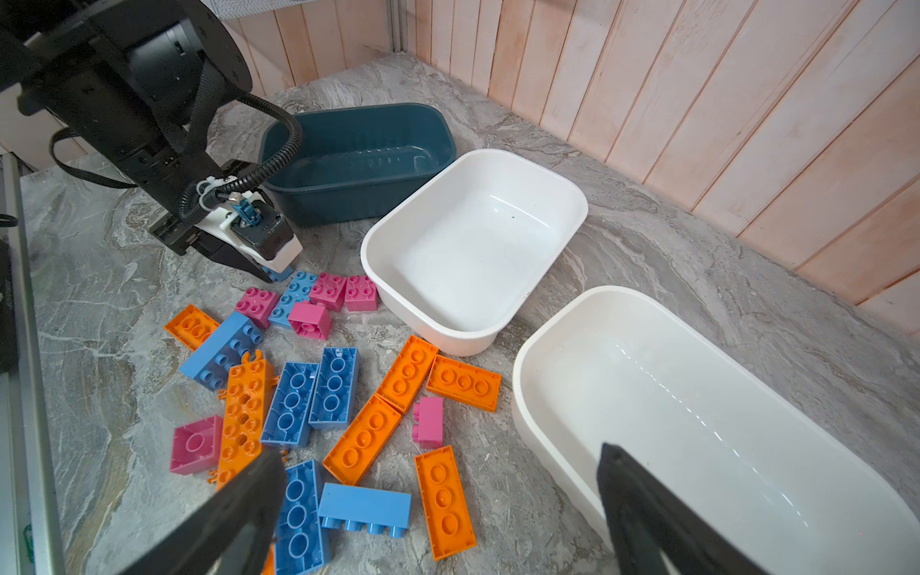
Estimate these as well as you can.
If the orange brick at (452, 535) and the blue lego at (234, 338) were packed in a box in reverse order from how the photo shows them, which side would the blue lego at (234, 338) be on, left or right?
right
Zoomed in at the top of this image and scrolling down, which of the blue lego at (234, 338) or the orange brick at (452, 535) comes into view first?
the blue lego
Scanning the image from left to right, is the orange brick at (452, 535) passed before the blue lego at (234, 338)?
no
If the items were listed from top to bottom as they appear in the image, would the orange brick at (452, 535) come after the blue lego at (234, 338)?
yes
